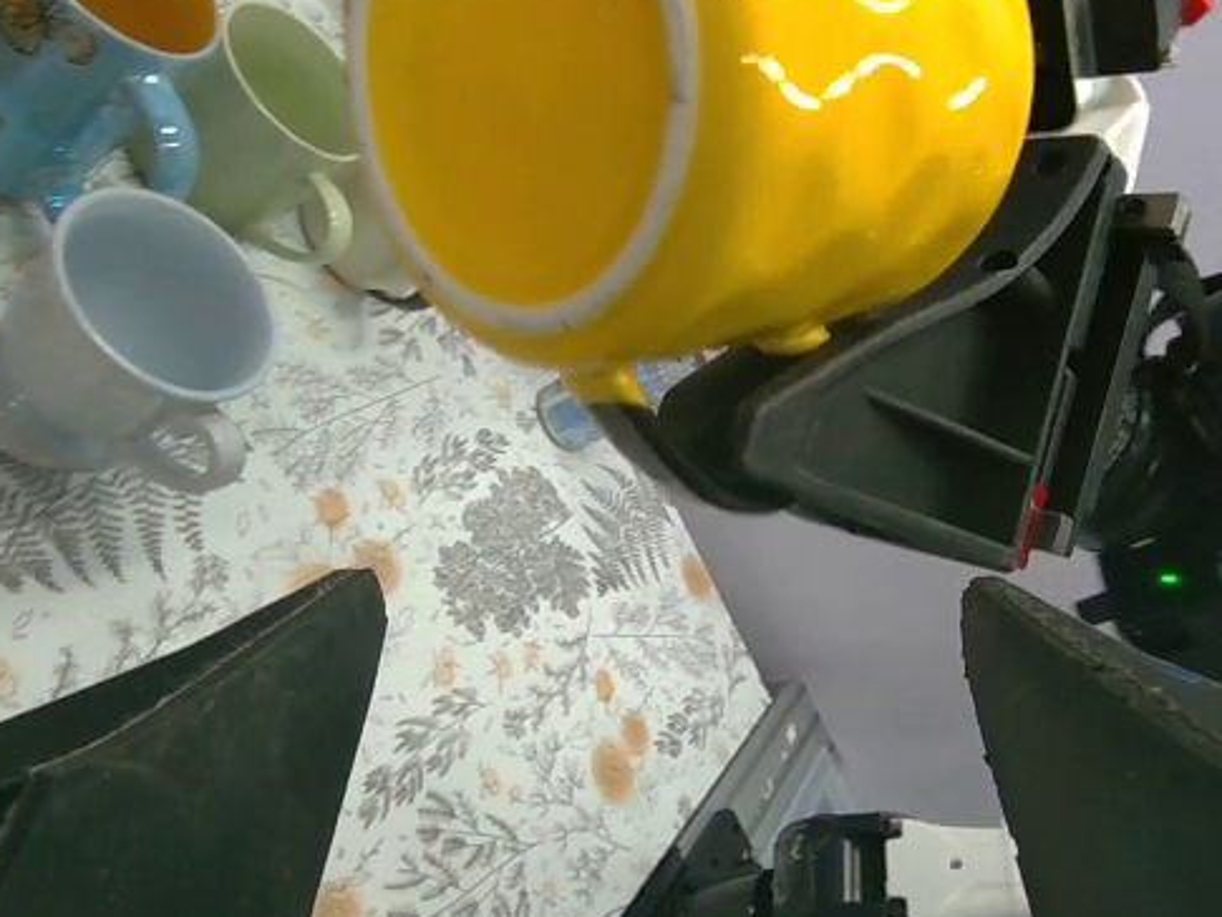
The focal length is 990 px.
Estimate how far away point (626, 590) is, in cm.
70.5
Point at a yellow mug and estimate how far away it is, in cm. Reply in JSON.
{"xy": [684, 107], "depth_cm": 11.8}
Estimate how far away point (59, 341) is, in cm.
33.0
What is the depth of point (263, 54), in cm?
49.6
